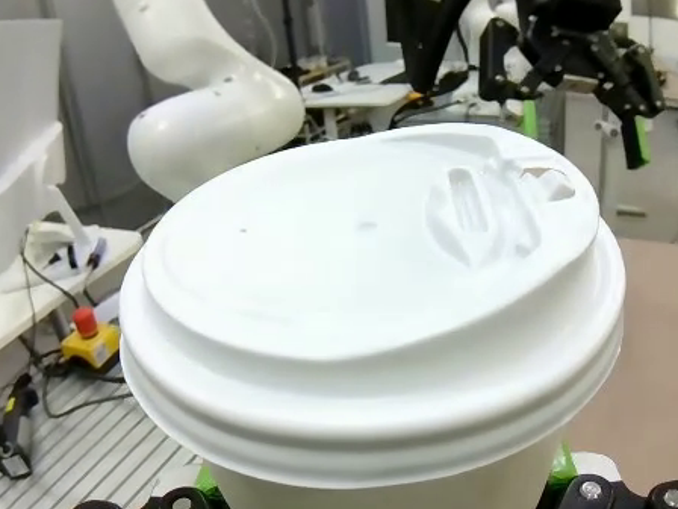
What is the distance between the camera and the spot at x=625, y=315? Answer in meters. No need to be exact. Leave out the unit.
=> 0.56
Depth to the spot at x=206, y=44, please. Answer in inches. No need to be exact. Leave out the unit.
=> 25
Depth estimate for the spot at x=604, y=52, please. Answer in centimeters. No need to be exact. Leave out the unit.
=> 37
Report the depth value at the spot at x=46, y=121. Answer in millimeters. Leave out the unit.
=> 1034
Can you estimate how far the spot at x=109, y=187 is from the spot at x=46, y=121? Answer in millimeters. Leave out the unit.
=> 2268
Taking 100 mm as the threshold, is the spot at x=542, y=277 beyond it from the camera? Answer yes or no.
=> No.
